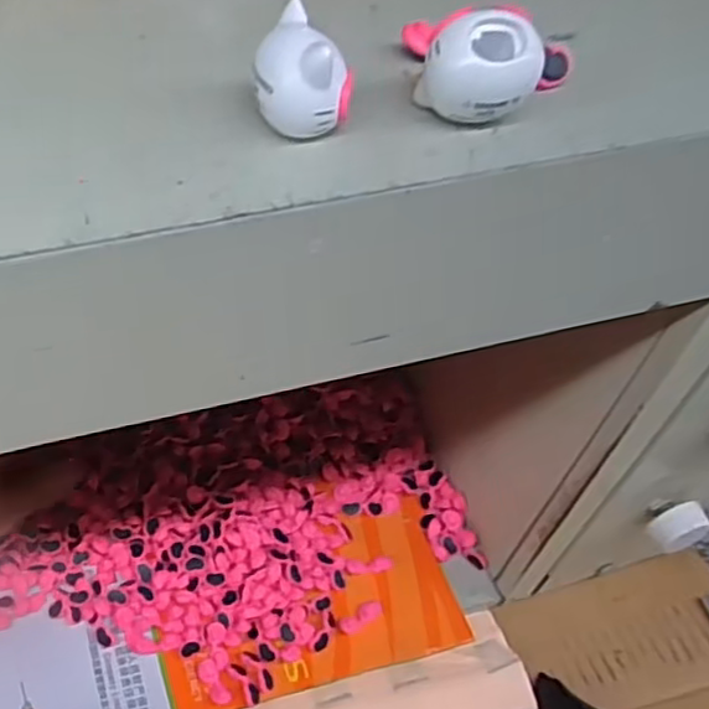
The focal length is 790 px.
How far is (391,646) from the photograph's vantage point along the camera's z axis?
0.39 metres

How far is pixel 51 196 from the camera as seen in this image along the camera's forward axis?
0.17 metres

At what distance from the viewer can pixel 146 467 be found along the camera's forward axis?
421mm

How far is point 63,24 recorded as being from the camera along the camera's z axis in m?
0.22

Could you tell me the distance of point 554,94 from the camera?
8.85 inches

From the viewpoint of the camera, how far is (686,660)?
42.5 cm

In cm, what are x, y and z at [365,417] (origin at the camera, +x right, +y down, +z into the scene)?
(0.5, 3.7, 46.1)

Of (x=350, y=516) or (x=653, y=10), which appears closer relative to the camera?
(x=653, y=10)

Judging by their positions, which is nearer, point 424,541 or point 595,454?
point 595,454

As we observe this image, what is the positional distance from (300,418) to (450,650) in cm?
15.2

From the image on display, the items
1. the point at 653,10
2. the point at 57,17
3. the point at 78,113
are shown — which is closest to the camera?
the point at 78,113

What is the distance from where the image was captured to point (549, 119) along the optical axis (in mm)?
217

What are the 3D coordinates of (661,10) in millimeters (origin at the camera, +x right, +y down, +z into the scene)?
(80, -90, 259)

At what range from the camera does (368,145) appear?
7.80 inches

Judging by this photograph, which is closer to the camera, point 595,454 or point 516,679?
point 595,454

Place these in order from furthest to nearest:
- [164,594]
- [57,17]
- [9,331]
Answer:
[164,594], [57,17], [9,331]

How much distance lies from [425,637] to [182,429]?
0.17 m

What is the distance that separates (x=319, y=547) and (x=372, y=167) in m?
0.26

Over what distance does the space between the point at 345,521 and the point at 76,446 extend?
15.6cm

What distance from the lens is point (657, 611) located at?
44.2 centimetres

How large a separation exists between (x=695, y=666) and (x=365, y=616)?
0.17 meters

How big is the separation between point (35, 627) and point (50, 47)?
0.876 ft

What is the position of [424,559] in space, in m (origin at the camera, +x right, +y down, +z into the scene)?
(0.037, 0.110, 0.422)
